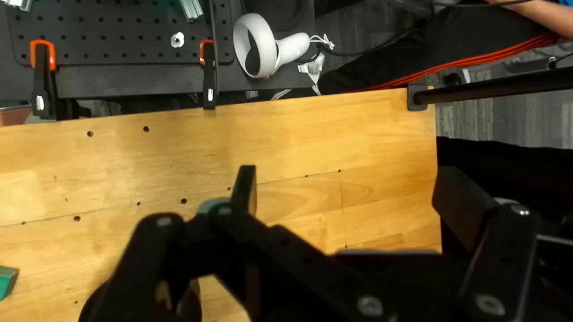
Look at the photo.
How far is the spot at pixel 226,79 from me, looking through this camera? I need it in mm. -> That's 631 millimetres.
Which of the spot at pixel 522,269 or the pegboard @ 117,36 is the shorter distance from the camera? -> Closer: the spot at pixel 522,269
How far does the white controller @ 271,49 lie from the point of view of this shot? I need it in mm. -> 585 millimetres, roughly.
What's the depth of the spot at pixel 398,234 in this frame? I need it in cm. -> The camera is 69.4 centimetres from the spot at pixel 398,234.
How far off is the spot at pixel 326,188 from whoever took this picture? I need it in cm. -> That's 64.6 centimetres.
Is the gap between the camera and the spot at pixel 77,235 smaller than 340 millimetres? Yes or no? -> No.
